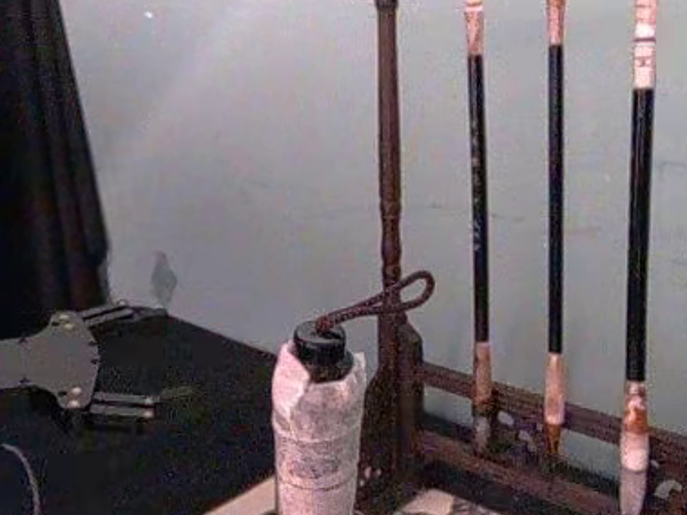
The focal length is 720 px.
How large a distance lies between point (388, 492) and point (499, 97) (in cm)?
28.2

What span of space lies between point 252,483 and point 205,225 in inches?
14.23

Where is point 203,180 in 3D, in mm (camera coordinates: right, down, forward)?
(-159, -88, 798)

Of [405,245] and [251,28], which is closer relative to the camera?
[405,245]

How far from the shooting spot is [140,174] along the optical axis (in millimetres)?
893

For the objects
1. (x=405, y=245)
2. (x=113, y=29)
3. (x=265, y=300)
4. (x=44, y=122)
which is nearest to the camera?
(x=405, y=245)

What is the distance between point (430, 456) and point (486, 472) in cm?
4.3

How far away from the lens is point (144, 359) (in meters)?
0.780

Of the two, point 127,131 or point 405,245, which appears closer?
point 405,245

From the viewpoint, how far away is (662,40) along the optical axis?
1.418 ft

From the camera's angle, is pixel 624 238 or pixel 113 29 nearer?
pixel 624 238

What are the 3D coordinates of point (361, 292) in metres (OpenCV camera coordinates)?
(0.015, 0.032, 0.660)

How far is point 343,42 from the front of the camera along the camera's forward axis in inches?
23.85

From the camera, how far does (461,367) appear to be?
59.8cm

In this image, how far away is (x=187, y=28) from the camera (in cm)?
75.4

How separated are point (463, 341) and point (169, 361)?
339mm

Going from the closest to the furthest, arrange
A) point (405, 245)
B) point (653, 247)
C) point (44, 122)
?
point (653, 247), point (405, 245), point (44, 122)

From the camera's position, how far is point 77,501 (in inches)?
20.44

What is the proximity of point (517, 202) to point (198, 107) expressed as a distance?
39.8 cm

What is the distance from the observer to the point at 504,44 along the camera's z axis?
19.78 inches

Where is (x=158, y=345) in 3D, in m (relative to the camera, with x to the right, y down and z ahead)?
(-0.215, 0.102, 0.819)

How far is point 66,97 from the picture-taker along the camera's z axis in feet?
3.112

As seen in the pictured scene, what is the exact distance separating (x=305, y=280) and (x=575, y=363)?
11.05 inches
